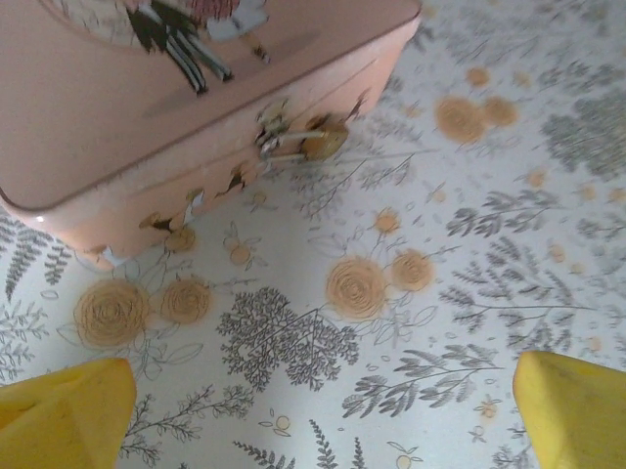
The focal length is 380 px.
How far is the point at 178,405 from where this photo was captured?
0.21 m

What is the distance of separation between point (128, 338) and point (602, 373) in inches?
8.60

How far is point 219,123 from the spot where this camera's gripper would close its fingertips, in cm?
12.9

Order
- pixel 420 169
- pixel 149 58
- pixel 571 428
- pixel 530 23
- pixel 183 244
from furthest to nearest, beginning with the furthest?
1. pixel 530 23
2. pixel 420 169
3. pixel 183 244
4. pixel 149 58
5. pixel 571 428

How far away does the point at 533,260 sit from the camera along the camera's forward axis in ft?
0.92

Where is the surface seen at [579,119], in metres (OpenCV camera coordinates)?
(0.238, -0.105, 0.341)

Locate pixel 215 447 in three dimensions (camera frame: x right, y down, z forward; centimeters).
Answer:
(-5.5, 11.5, 20.5)

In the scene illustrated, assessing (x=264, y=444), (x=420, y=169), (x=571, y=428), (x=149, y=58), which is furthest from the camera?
(x=420, y=169)

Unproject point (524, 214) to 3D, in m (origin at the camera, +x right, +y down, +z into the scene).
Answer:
(0.162, -0.016, 0.294)

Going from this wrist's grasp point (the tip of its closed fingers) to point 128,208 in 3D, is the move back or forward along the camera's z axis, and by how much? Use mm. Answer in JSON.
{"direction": "forward", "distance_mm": 89}

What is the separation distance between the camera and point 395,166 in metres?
0.29

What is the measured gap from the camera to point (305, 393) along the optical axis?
8.74 inches

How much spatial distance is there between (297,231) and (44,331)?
15.7 cm

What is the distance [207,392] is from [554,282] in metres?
0.25

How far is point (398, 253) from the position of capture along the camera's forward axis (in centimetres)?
26.3

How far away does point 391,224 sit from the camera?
0.888 feet

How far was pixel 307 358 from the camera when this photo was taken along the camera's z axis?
0.23 m

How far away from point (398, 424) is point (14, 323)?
22.6 centimetres

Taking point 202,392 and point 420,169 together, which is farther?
point 420,169

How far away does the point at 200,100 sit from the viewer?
0.588 ft

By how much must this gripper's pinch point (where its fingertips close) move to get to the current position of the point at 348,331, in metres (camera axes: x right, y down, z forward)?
(0.018, 0.026, 0.145)

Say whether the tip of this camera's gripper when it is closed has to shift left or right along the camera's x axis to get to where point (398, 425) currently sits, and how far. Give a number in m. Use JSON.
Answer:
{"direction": "right", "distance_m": 0.047}

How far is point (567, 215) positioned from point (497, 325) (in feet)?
0.39

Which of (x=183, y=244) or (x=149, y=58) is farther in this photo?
(x=183, y=244)

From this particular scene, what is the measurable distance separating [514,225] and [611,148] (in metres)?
0.14

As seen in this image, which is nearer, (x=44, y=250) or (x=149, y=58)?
(x=149, y=58)

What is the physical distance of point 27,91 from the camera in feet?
0.54
